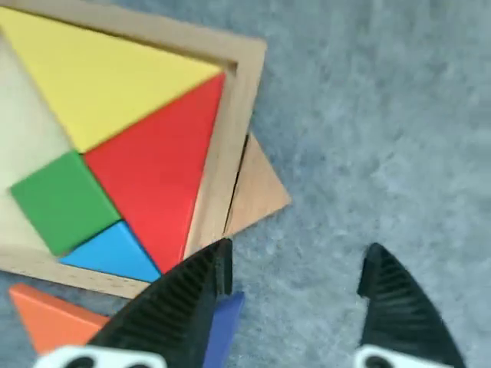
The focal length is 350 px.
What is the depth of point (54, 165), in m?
0.144
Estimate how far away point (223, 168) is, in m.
0.143
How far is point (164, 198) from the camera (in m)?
0.146
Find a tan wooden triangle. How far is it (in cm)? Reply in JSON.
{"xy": [258, 189], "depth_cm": 14.5}
